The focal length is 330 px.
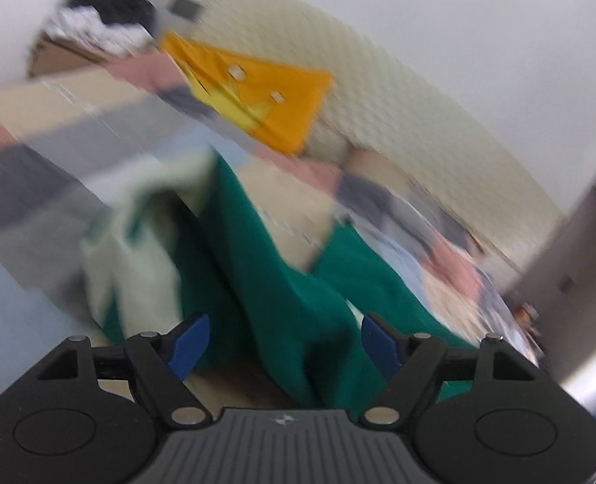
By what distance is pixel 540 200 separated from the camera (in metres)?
1.21

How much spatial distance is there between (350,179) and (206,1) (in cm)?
103.2

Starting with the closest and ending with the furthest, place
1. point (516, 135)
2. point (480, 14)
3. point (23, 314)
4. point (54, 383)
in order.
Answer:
1. point (54, 383)
2. point (23, 314)
3. point (480, 14)
4. point (516, 135)

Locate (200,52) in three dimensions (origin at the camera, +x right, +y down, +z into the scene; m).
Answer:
(-0.342, -0.675, 0.996)

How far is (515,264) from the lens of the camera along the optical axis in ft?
4.38

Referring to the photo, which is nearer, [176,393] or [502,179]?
[176,393]

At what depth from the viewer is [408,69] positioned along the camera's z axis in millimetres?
1080

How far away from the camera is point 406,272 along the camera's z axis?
859 mm

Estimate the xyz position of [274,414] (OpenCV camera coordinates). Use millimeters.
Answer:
(-4, 35, 61)

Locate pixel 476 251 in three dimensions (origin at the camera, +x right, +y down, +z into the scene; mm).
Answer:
(745, 39, 1233)

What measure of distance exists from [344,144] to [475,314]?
76.0 cm

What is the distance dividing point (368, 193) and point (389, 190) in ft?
0.49

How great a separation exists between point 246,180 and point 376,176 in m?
0.53

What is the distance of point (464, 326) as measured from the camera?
83.5 centimetres

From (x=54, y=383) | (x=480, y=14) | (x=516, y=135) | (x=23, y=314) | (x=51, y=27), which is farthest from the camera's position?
(x=516, y=135)

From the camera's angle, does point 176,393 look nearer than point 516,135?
Yes

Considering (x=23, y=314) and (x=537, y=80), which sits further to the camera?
(x=537, y=80)

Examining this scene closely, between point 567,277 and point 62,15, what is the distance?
2.65 m

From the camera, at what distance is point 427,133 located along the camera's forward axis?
116.0cm

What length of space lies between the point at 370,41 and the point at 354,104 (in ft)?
0.86

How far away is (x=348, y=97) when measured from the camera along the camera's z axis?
1.13 m

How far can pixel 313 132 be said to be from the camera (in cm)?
119.1

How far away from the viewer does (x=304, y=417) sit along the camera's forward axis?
6.0 centimetres
